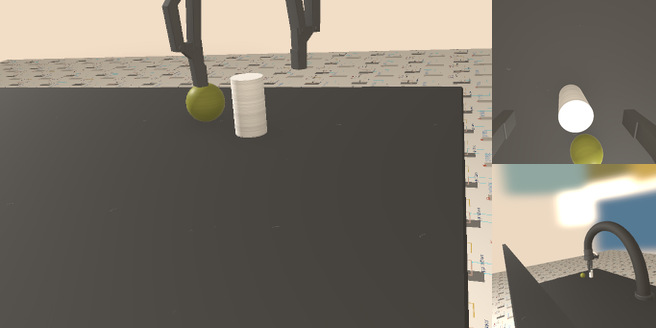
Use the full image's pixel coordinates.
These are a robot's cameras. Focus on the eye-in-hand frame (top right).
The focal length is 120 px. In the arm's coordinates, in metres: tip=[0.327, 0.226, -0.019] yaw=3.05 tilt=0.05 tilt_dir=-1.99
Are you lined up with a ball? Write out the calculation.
Ball: pixel (586, 150)
Spot straight below the gripper: (566, 96)
Gap right in the image ≈ 0.021 m
Gap up in the image ≈ -0.050 m
Image right, in the arm's axes = (cos(yaw), sin(yaw)) = (cos(3.05), sin(3.05)) = (-0.996, 0.091)
Image up, in the arm's axes = (-sin(yaw), cos(yaw)) = (-0.091, -0.996)
Move = gap right × image right + gap up × image up = 0.021 × (-0.996, 0.091) + (-0.050) × (-0.091, -0.996) = (-0.016, 0.052) m
New position = tip + move = (0.327, 0.226) + (-0.016, 0.052) = (0.311, 0.278) m
Length of the move = √((-0.016)² + 0.052²) = 0.054 m
Lined up (within 0.02 m)? 0.054 ≥ 0.02, so no
